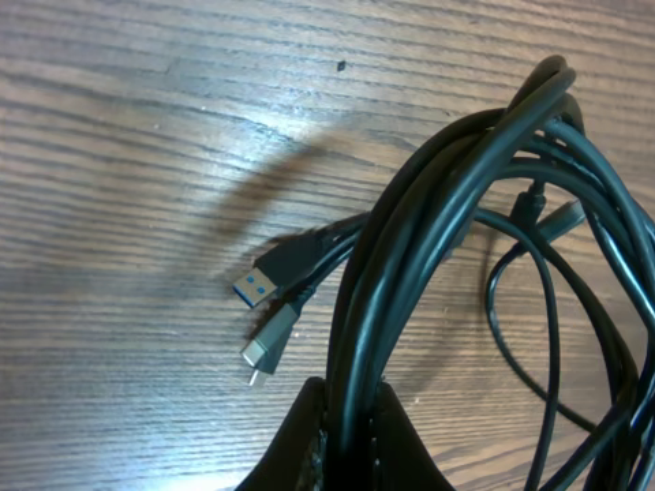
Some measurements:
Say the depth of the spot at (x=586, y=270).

Roughly 26.0 cm from the viewpoint.

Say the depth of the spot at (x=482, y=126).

Roughly 9.3 cm from the viewpoint.

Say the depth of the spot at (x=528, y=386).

Roughly 25.8 cm from the viewpoint.

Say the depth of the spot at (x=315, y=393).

Roughly 8.4 cm from the viewpoint.

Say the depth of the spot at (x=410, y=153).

Roughly 21.2 cm from the viewpoint.

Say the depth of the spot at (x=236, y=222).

Roughly 19.1 cm from the viewpoint.

